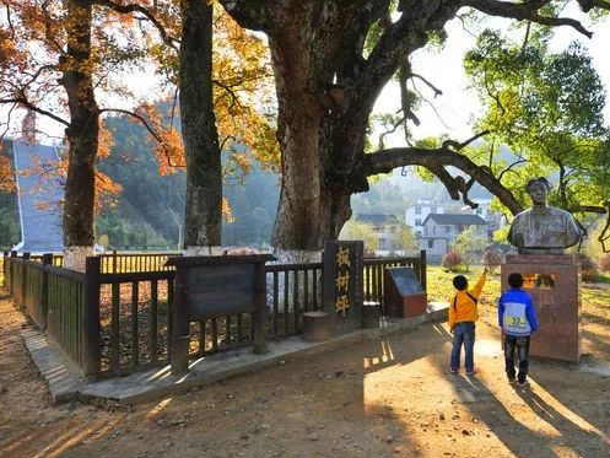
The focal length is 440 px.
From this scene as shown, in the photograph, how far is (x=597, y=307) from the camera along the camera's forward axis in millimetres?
12320

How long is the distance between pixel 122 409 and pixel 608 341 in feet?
26.5

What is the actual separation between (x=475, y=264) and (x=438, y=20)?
33.7 m

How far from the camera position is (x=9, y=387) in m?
5.75

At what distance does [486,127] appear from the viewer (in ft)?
45.5

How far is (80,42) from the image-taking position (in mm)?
14493

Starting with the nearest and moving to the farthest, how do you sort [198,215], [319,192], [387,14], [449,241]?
[319,192] → [198,215] → [387,14] → [449,241]

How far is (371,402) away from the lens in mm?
4872

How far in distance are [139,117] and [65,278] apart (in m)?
12.0

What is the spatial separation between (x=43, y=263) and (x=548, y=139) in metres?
12.7

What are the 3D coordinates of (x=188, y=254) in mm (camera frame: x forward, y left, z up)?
(11273, 2884, -638)

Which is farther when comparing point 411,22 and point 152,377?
point 411,22

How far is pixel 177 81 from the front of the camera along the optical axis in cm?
1276

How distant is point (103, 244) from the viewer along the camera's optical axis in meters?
47.4

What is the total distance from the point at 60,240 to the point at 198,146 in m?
35.1

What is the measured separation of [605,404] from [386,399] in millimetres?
2396

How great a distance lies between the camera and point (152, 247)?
59.1m

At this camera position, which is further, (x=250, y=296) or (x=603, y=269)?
(x=603, y=269)

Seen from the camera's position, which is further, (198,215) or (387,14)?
(387,14)

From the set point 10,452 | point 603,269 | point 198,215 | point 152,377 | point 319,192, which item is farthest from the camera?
point 603,269

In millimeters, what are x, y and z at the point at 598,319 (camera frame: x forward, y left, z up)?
(10243, -7108, -2201)

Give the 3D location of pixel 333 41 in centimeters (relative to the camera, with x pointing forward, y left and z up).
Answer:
(686, -45, 295)

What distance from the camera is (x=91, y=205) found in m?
14.9
